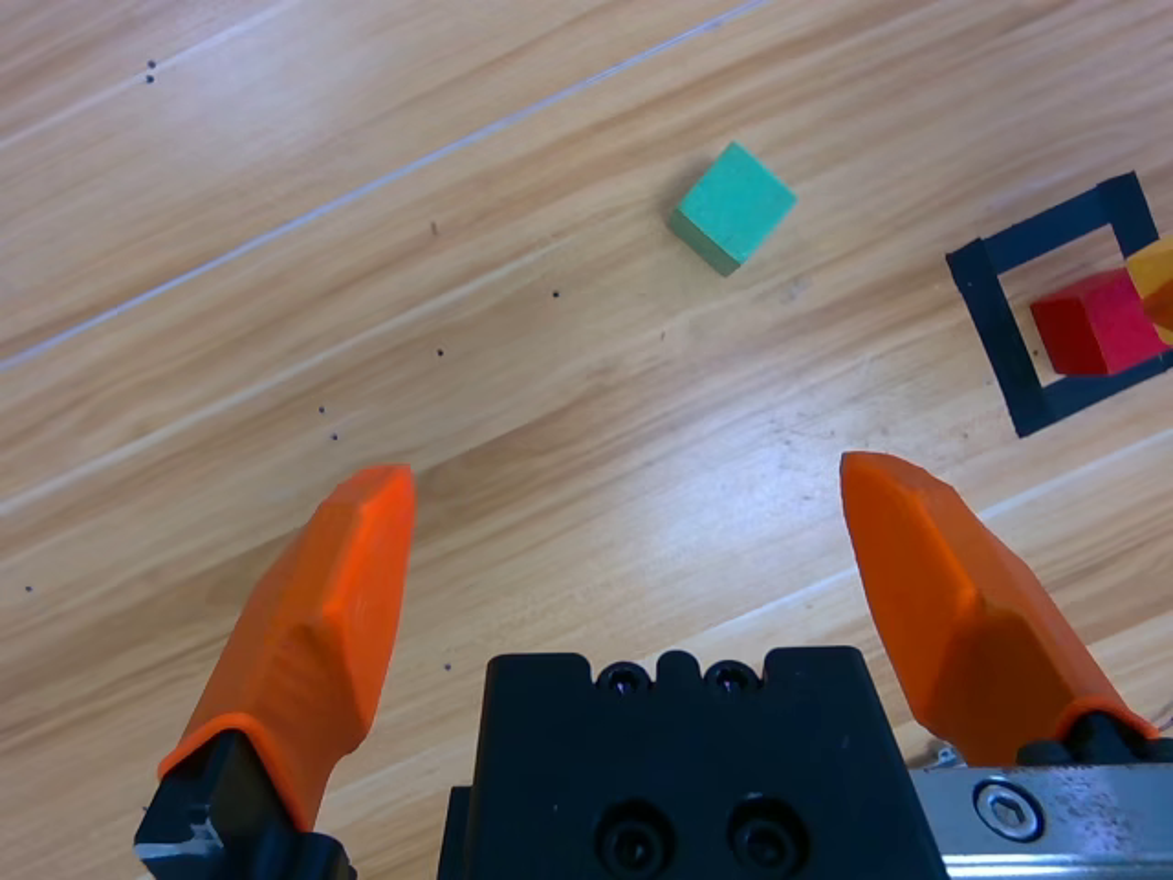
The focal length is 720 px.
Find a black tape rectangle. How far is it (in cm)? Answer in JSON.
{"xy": [983, 299], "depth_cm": 36.7}
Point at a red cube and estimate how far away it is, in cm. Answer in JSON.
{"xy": [1095, 321], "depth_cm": 32.5}
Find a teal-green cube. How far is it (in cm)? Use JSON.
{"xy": [734, 206], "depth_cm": 32.6}
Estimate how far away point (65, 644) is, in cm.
38.8
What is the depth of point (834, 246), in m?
0.37
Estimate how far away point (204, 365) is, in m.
0.38
